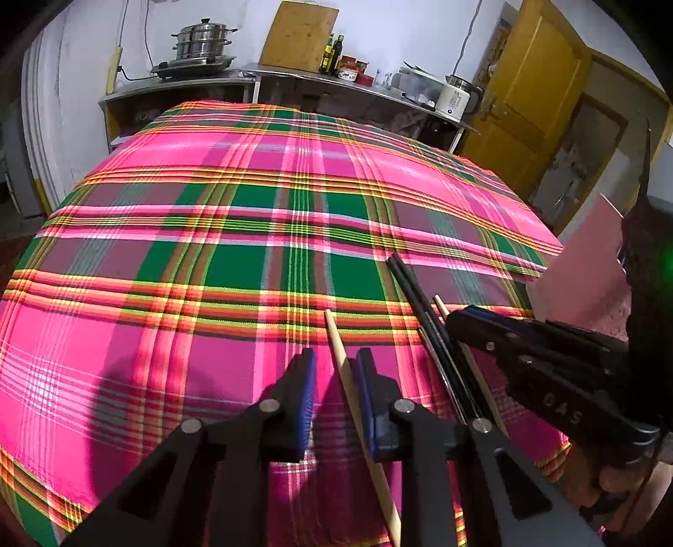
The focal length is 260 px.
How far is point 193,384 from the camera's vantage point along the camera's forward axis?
0.102 meters

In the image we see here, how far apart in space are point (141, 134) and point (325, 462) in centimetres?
43.0

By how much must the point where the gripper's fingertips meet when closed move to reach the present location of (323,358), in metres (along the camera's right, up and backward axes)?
(-0.004, 0.000, 0.003)

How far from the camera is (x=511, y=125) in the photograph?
3.372 ft

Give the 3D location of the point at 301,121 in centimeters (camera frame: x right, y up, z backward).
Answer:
(-4.9, 26.9, -35.2)

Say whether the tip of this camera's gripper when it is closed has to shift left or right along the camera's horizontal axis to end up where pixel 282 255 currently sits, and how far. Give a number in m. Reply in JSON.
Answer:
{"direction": "left", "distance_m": 0.031}

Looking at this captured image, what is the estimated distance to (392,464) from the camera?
0.100m

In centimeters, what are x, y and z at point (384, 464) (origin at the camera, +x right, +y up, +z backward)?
(2.4, -8.2, -10.0)

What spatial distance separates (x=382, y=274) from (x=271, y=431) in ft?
0.423

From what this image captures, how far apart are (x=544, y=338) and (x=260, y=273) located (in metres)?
0.180

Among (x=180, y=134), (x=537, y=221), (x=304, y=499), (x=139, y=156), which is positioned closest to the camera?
(x=304, y=499)

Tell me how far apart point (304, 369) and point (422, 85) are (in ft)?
4.906

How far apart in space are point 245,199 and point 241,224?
3.1cm

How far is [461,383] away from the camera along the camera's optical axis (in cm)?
13.3

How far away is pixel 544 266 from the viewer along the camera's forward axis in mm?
271

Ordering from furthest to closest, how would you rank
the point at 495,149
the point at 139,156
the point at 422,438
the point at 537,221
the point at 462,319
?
1. the point at 495,149
2. the point at 537,221
3. the point at 139,156
4. the point at 462,319
5. the point at 422,438

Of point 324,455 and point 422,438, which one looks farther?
point 324,455

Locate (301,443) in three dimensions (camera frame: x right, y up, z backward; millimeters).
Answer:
(-9, -46, -68)

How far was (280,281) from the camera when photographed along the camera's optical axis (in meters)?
0.149

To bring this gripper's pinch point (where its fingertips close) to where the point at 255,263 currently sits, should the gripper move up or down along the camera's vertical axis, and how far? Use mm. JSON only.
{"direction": "up", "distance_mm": 51}

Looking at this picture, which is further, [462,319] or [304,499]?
[462,319]

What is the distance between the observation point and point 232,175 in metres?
0.206

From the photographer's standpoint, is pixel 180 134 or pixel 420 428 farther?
pixel 180 134

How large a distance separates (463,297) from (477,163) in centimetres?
153.0

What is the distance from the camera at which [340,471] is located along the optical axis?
3.72 inches

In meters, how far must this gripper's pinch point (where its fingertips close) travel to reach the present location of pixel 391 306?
0.052

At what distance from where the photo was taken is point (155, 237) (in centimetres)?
14.5
